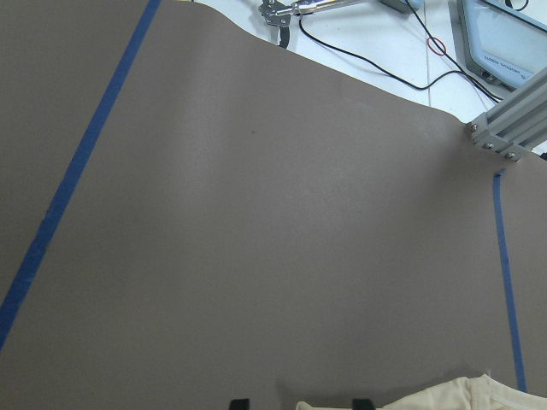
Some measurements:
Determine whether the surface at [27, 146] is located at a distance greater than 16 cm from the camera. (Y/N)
Y

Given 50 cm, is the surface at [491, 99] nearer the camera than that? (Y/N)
N

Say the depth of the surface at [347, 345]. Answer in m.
The depth is 0.302 m.

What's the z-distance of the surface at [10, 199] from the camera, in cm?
The camera is 26.2 cm from the surface at [10, 199].

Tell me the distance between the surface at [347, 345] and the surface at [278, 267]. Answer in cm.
roughly 7.9 cm

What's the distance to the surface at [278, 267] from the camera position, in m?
Roughly 0.309 m from the viewpoint.

